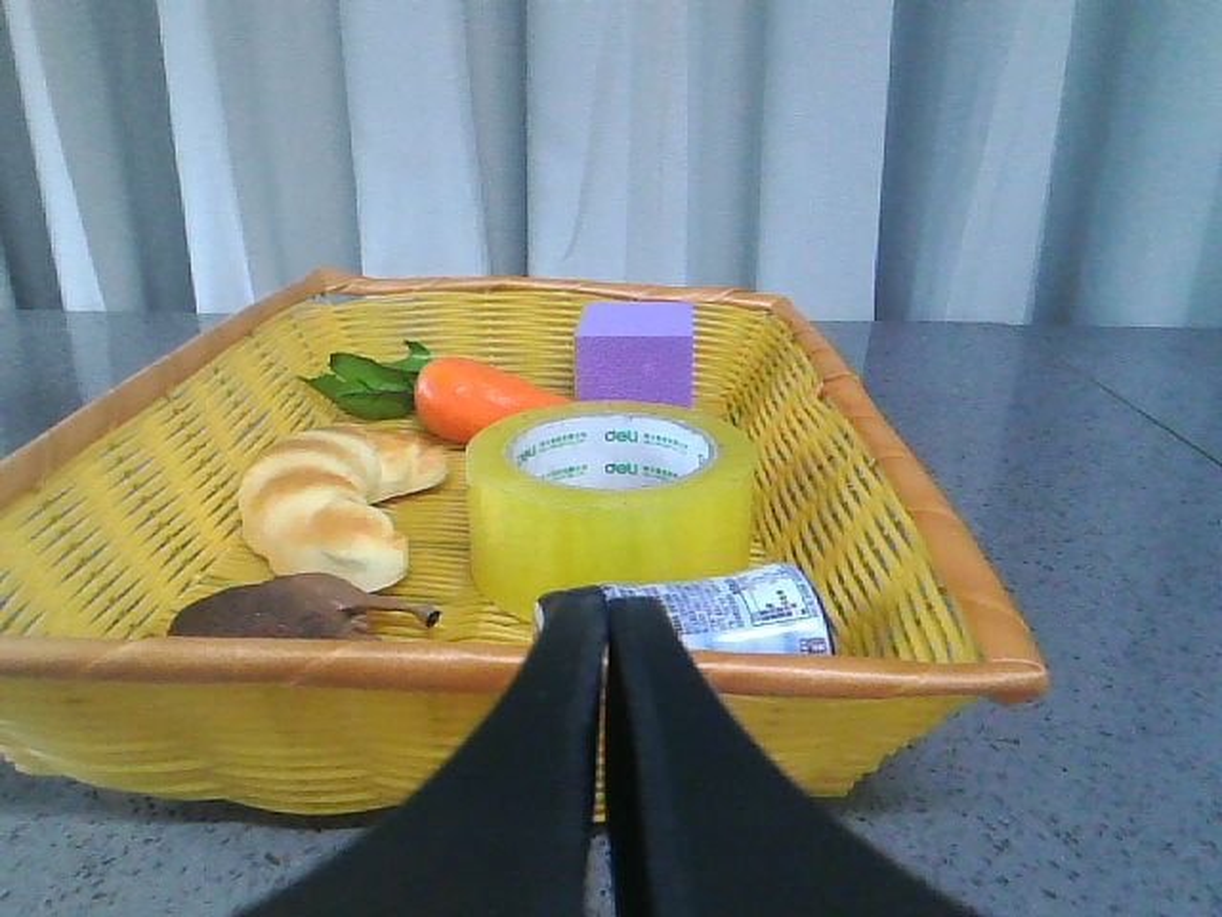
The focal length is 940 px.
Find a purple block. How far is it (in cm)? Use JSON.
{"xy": [636, 350], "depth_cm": 46.6}
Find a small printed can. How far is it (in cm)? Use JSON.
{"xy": [736, 608], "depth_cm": 26.2}
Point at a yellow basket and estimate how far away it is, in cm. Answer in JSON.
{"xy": [898, 516], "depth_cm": 29.7}
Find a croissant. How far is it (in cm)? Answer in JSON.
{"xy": [335, 505], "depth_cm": 34.9}
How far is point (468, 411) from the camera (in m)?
0.465
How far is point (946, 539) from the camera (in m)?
0.268
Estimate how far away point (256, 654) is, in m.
0.198
